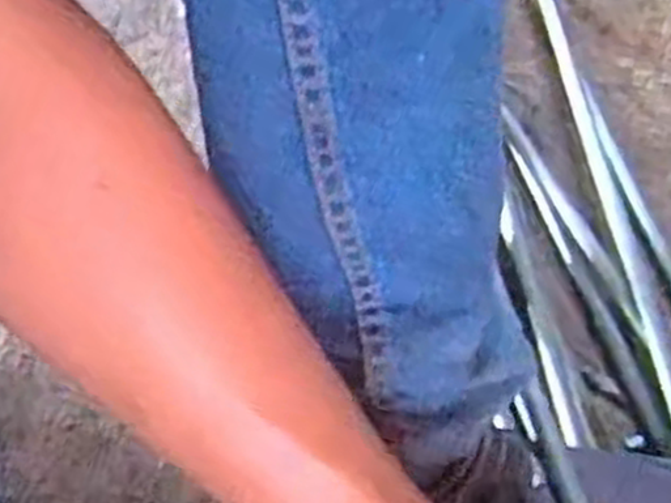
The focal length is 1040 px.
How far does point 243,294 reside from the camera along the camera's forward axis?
32.1 cm

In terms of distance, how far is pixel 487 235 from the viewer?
39.8 centimetres

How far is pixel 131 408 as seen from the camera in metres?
0.327

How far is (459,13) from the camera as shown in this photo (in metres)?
0.354

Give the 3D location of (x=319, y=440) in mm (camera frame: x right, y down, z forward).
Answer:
(-5, 59, 322)

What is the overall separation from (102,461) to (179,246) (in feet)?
1.103

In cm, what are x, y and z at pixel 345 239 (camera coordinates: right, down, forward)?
(0.4, -0.4, 38.2)

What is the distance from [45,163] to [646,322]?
0.400 metres

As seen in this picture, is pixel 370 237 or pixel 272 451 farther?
pixel 370 237

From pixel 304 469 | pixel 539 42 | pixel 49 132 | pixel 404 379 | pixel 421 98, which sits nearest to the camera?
pixel 49 132

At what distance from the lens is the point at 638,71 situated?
72.9 cm

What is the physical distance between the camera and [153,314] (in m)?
0.311

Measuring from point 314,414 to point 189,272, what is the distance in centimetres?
5.9

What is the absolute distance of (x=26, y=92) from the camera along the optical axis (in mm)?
283

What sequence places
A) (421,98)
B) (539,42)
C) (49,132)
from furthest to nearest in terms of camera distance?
(539,42) > (421,98) > (49,132)

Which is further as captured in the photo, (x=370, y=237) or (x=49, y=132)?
(x=370, y=237)

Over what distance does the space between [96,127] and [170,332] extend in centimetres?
6.3

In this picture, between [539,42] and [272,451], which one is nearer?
[272,451]

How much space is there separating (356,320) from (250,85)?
3.75 inches

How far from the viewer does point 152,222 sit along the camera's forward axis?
0.305m

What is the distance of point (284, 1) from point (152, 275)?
0.096m

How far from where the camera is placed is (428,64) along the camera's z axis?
35.9cm

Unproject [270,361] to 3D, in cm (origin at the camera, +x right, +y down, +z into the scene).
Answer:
(-2.0, 3.4, 32.2)
